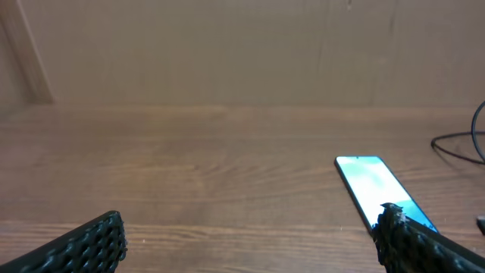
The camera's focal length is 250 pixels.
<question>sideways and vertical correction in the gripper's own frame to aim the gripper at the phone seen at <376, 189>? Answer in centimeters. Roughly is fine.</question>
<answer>right: 19, down: 14</answer>
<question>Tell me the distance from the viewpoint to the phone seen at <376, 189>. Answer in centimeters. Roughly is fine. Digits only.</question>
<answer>34</answer>
